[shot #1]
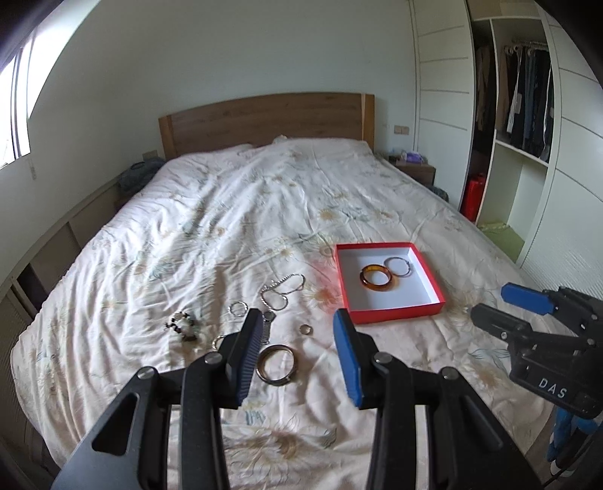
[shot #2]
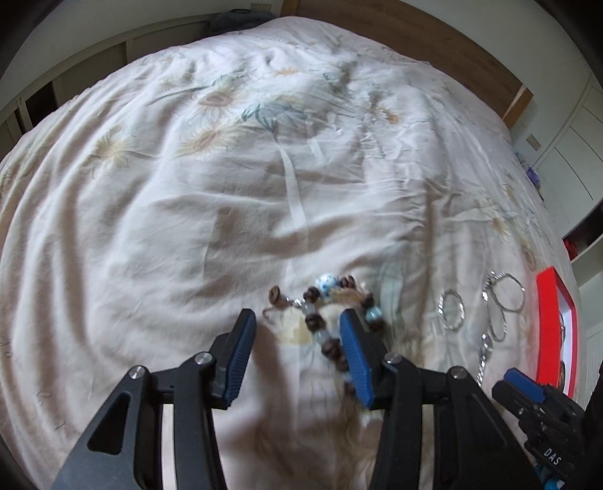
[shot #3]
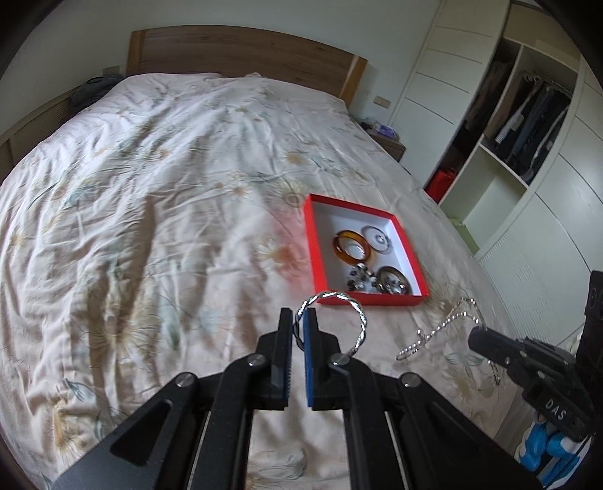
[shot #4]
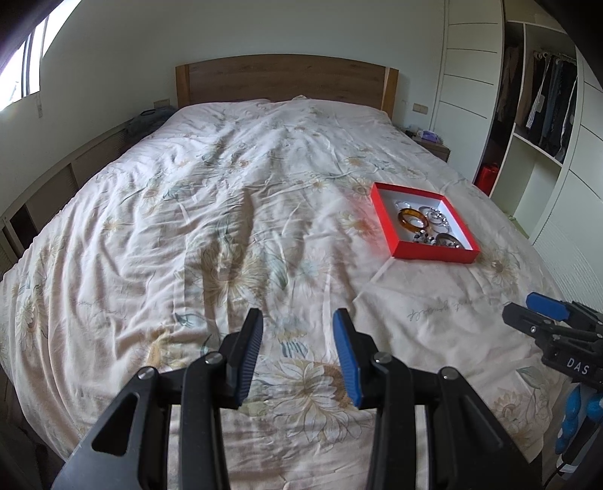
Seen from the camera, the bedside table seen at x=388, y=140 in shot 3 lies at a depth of 1661 mm.
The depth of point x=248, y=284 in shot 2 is 132 mm.
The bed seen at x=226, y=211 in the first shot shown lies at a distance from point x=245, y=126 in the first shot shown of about 1229 mm.
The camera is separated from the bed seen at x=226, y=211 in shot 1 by 836 mm.
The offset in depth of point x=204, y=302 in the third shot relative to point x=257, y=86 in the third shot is -784 mm.
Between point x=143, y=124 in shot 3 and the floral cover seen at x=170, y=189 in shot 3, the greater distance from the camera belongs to point x=143, y=124 in shot 3.
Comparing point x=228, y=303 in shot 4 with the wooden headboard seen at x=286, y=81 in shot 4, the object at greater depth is the wooden headboard seen at x=286, y=81 in shot 4.
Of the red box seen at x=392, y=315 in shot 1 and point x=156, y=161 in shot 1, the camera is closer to the red box seen at x=392, y=315 in shot 1.
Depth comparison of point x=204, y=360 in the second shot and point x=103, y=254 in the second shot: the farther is point x=103, y=254 in the second shot.
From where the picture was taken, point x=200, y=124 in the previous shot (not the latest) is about 619 mm away.
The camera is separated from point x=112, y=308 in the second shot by 105 mm.
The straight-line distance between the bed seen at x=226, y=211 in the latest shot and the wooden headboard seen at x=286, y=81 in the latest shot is 1670 mm.
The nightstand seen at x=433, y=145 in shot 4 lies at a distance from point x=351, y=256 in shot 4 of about 1864 mm.
